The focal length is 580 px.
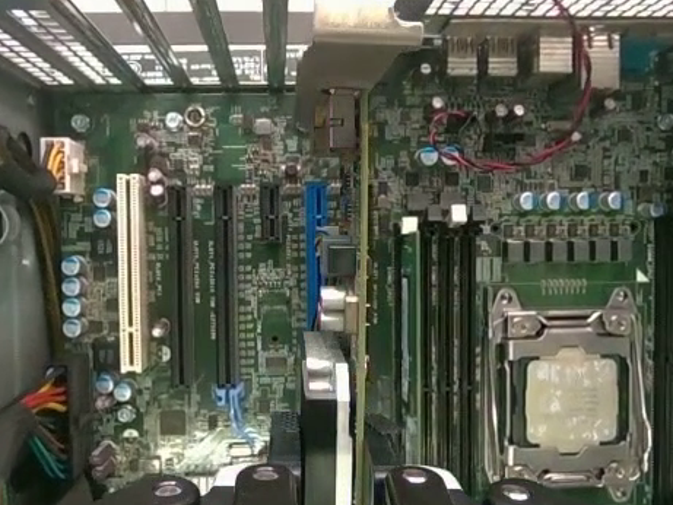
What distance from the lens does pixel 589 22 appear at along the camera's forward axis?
0.236 meters

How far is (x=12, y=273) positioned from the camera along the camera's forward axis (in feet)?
0.727

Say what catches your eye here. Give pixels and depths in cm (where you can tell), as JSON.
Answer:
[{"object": "gpu", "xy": [329, 405], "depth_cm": 12.9}, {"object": "silver bracket", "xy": [359, 31]}, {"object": "motherboard", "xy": [202, 155], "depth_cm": 25.7}]

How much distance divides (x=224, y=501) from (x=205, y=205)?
0.569 feet

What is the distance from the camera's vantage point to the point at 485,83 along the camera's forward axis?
0.266 metres

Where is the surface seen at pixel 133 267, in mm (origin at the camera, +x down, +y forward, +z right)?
(7, 243, -88)

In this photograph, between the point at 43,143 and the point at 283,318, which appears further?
the point at 283,318

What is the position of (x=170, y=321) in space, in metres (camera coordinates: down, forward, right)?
(0.031, 0.255, -0.075)

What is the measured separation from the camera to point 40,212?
0.776ft

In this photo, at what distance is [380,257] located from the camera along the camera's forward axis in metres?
0.265

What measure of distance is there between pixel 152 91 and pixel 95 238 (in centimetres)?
7.1

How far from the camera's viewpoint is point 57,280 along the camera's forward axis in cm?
25.0

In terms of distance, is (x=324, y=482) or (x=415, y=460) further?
(x=415, y=460)

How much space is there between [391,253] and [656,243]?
0.125 metres

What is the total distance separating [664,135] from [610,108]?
36 millimetres

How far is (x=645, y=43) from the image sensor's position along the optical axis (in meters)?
0.259

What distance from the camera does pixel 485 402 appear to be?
27.0 cm

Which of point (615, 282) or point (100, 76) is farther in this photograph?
point (615, 282)
